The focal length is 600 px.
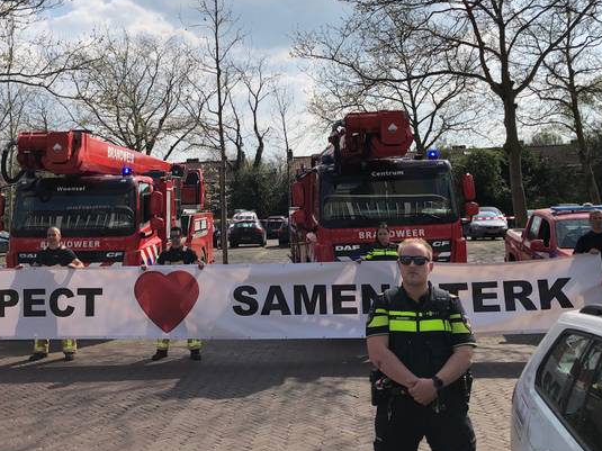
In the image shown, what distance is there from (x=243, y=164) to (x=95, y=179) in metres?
48.0

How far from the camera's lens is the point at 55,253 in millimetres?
8299

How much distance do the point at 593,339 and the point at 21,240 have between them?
344 inches

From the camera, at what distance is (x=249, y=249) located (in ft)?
102

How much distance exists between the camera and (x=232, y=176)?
59057 mm

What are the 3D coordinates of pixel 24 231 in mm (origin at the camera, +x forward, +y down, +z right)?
(9357, 90, -4394)

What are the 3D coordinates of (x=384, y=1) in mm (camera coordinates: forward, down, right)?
(14804, -5476, 2029)

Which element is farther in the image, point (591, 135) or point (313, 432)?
point (591, 135)

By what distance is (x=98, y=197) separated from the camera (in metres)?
9.67

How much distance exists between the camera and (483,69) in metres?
16.5

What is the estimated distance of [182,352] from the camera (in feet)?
27.8

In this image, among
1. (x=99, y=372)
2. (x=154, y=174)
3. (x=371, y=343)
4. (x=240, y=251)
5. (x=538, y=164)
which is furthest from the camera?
(x=538, y=164)

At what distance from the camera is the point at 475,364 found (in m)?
7.60

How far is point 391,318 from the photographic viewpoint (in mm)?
3302

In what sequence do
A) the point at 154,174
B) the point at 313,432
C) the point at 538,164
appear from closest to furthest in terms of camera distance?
the point at 313,432 < the point at 154,174 < the point at 538,164

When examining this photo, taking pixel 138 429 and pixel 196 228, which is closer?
pixel 138 429

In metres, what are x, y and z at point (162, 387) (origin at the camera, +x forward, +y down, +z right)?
(6.75, 1.83, -1.56)

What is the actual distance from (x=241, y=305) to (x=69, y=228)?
3497 millimetres

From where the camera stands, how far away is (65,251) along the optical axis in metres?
8.37

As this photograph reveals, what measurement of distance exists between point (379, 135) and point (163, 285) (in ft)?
12.6

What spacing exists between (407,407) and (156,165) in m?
11.4

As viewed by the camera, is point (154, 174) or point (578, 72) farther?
point (578, 72)

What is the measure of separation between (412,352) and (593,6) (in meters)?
14.5
